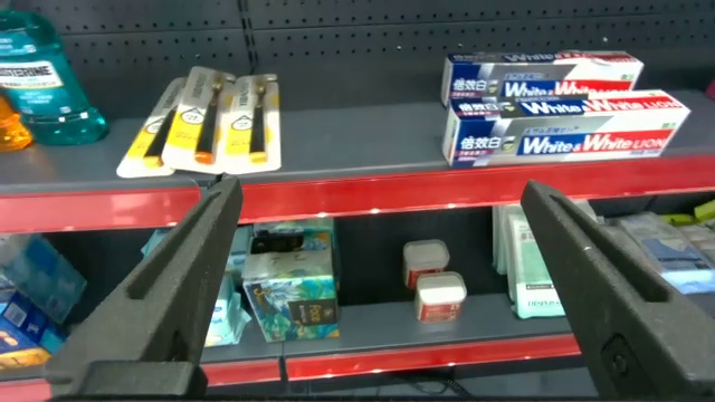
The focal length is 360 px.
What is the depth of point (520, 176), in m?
0.378
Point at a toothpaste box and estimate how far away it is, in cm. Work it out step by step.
Position in the image: (601, 126)
Opposite edges: (445, 134), (682, 122)
Size in the image = √((682 − 445)² + (134 − 122)²) = 237 px
Physical size ≈ 23.4 cm
Distance from the camera = focal length × physical size / size in the image = 360 × 23.4 / 237 = 35.5 cm
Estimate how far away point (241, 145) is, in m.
0.402
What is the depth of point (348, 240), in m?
0.789
